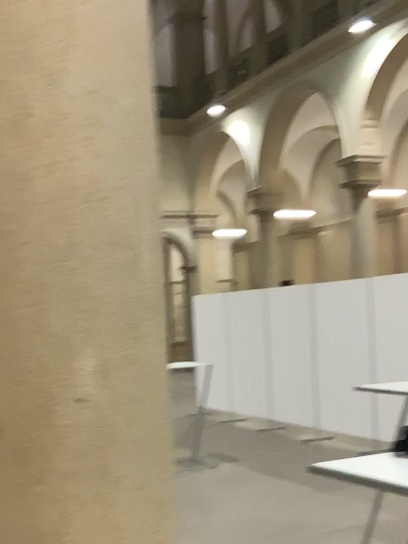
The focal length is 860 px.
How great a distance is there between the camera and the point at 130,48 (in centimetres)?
191

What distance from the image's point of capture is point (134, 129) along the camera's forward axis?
6.19 feet

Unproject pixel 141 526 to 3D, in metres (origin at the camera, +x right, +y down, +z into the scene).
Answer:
(-0.14, 0.57, 1.90)

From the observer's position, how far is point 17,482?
187 cm

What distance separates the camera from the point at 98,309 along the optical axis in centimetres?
188

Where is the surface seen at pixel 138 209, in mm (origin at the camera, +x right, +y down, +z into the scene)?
(-142, -134, 1882)

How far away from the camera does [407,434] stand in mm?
2843

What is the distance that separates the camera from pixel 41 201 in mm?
1899

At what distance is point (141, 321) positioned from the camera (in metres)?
1.88

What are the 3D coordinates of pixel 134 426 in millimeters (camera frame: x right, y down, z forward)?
(-154, 339, 1873)

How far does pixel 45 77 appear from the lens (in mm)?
1913

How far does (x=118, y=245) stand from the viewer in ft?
6.17
